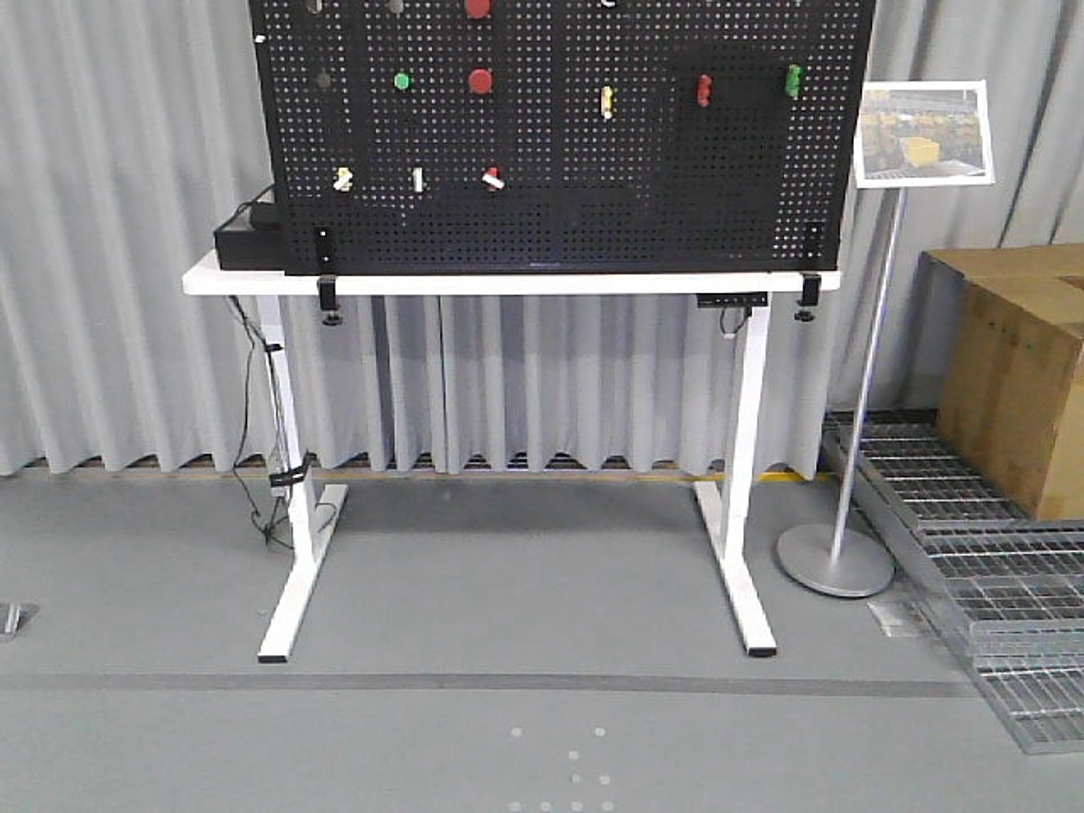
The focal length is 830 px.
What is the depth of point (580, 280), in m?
1.496
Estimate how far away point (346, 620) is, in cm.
193.2
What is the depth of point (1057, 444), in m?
1.763
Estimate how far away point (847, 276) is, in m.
2.282
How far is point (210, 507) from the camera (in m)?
2.461
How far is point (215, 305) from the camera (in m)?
2.365
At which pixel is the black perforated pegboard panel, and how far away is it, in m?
(434, 138), 1.385 m
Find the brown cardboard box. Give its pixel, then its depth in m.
(1001, 326), 1.944 m
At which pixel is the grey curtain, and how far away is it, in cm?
(126, 126), 210.7 cm
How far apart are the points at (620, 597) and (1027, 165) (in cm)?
154.6
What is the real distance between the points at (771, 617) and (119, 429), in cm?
187.6
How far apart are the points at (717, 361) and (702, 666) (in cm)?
87.7
